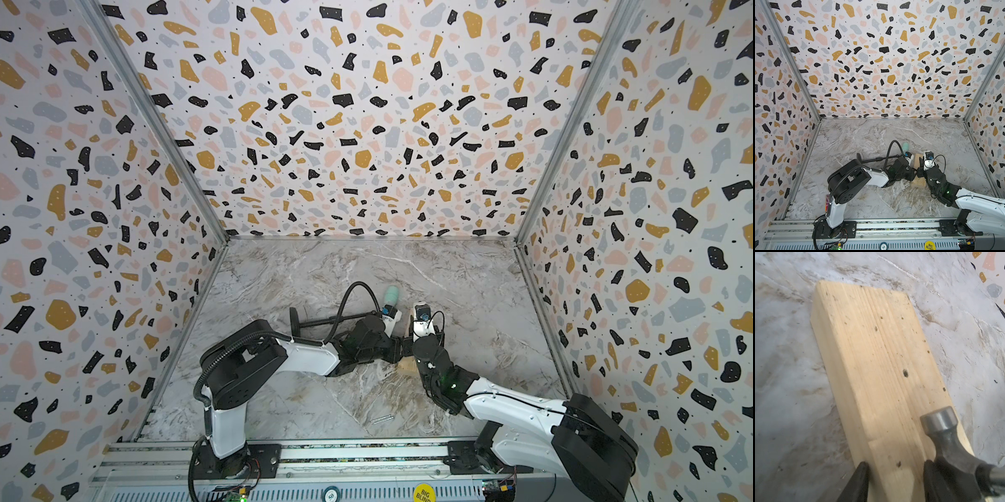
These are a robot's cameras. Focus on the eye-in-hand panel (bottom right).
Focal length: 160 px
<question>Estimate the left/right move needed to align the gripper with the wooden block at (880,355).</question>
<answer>Left by 0.4 inches.</answer>
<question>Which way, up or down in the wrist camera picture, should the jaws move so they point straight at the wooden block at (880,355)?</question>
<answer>Up.</answer>
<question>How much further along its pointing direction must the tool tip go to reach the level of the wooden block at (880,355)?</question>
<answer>Approx. 1.6 inches.</answer>
